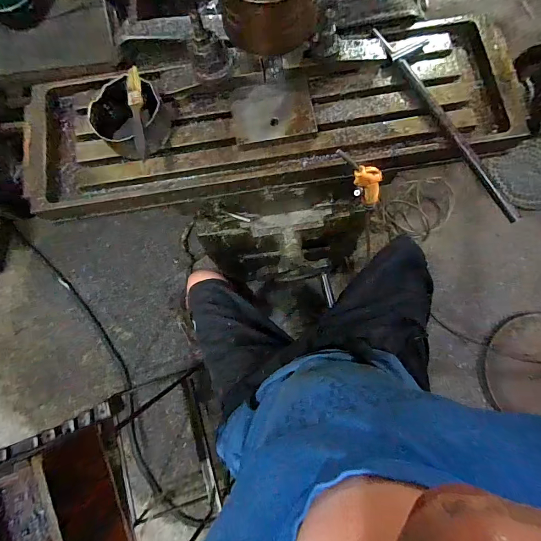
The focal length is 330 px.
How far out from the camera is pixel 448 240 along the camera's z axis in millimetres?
1367

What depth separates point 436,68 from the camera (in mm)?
553

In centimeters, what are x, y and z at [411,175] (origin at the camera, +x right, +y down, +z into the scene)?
(57.9, -39.1, 134.2)

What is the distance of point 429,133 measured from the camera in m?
0.521

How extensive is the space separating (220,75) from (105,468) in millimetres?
709

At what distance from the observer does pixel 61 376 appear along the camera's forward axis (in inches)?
52.50

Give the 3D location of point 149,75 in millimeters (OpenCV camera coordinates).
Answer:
(-191, -307, 514)

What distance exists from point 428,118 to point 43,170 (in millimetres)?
634

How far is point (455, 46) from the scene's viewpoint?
58.5 cm

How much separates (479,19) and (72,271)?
153.0cm

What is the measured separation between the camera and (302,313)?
4.421 ft

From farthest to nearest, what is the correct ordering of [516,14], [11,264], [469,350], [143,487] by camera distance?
[516,14] → [11,264] → [469,350] → [143,487]

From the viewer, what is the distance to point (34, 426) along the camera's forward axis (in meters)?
1.278

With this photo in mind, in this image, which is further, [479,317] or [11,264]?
[11,264]

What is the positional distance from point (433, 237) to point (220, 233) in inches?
39.57

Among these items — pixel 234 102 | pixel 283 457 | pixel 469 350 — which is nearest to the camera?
pixel 283 457

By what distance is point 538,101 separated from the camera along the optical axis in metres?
0.602

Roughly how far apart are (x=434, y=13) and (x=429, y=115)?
1.788 meters

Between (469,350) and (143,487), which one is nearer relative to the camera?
(143,487)

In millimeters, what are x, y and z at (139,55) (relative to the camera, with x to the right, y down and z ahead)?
(-236, -387, 587)

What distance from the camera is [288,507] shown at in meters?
0.242

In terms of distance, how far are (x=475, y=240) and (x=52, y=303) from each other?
71.25 inches

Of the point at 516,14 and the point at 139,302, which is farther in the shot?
the point at 516,14
